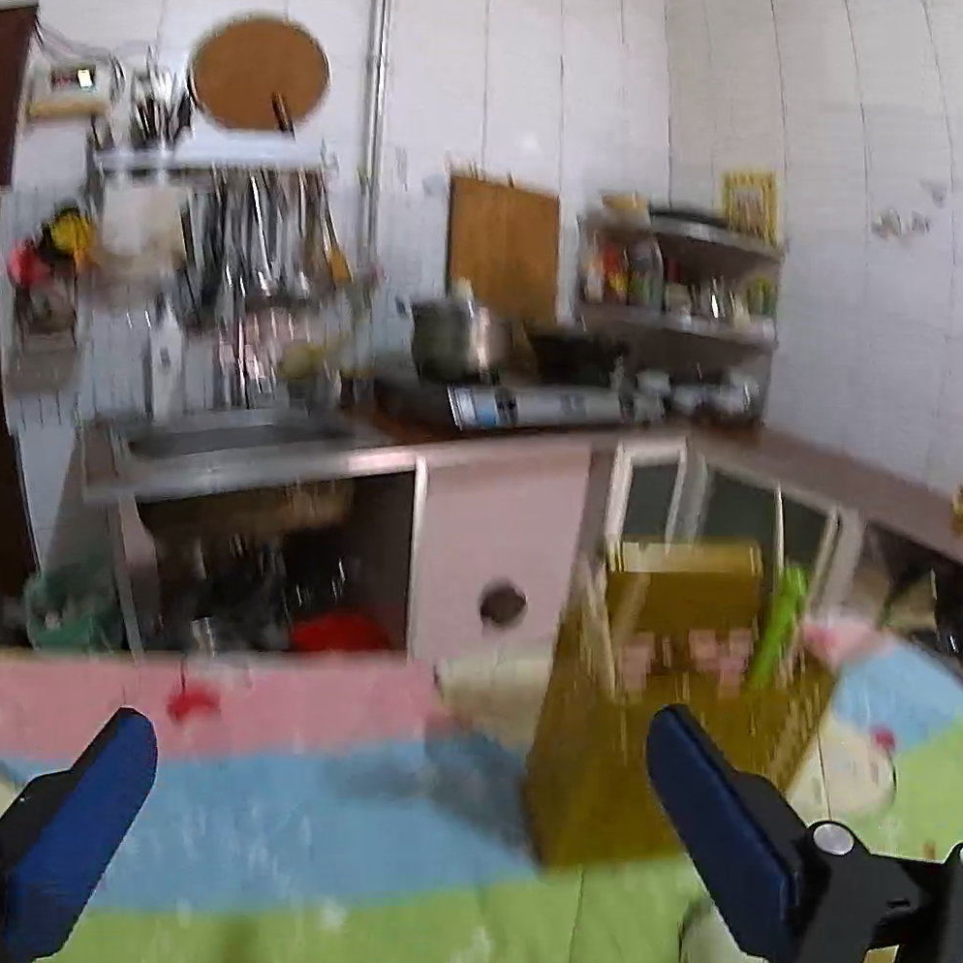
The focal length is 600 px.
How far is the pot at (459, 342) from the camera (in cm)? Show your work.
True span ≈ 22.6 cm
Opposite edges: (413, 335), (510, 335)
Span in the image = 510 - 413 = 97 px
Depth = focal length × true span / span in the image = 600 × 22.6 / 97 = 139.8 cm
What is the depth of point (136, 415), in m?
1.333
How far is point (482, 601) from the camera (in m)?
1.437
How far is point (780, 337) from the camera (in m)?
1.699
